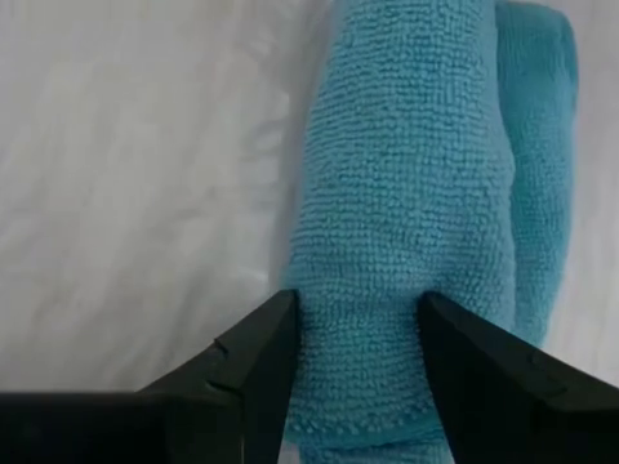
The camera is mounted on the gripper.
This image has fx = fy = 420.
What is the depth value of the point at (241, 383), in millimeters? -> 60 mm
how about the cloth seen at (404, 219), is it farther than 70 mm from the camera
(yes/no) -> yes
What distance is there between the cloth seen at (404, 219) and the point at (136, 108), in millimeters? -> 83 mm
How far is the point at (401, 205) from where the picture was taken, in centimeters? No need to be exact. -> 9 cm
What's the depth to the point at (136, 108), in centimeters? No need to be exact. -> 12 cm
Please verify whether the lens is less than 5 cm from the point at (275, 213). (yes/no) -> no
